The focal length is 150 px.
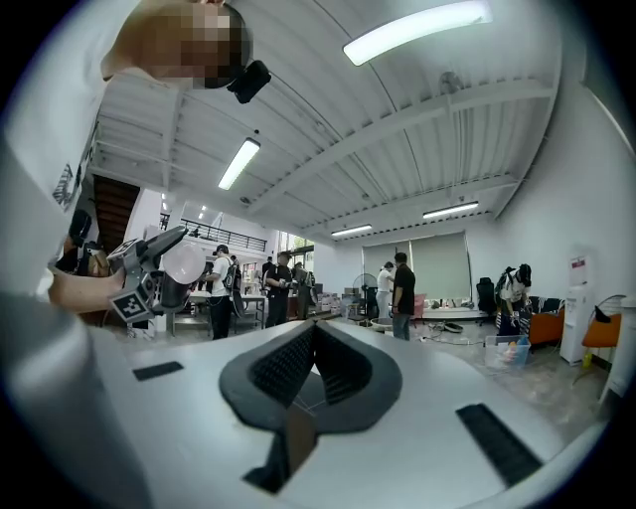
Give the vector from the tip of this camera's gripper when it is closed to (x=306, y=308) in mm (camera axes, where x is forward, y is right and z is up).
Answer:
(3475, -277, -1411)

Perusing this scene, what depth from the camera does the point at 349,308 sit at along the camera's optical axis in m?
3.326

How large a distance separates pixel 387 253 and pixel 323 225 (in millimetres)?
2342

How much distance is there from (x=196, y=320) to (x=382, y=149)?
14.564ft

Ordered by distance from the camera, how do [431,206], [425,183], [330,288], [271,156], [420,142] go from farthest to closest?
1. [330,288]
2. [431,206]
3. [425,183]
4. [271,156]
5. [420,142]

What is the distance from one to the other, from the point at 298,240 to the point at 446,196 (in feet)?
16.056

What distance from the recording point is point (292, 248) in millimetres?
5701

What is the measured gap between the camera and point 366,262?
5.132 metres

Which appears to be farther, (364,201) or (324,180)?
(364,201)

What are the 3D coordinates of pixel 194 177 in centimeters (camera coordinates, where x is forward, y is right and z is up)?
(215.2, -229.7, 134.8)

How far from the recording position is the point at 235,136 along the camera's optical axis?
1.512 m

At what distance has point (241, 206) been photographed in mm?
3386

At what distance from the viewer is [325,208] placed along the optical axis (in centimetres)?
341.4

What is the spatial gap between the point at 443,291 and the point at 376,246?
2563mm

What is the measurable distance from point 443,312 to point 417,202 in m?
2.995

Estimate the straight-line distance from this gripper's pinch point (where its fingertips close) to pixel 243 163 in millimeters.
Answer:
2108

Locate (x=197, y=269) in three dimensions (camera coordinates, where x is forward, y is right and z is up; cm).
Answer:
(23.9, -23.0, -3.8)

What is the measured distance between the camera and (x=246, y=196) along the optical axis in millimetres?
2904

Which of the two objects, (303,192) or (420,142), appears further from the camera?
(303,192)

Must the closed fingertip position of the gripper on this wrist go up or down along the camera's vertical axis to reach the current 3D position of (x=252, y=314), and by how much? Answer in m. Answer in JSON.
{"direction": "down", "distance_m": 1.488}

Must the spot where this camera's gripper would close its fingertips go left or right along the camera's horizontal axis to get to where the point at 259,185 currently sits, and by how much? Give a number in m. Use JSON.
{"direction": "left", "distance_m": 1.077}

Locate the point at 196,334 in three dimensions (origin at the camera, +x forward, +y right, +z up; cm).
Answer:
(210.9, -226.1, -157.3)

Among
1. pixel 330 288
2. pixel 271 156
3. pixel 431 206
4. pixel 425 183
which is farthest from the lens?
pixel 330 288

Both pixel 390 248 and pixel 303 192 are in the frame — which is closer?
pixel 303 192

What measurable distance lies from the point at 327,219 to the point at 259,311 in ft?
9.556

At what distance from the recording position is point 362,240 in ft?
16.949

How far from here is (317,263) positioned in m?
6.352
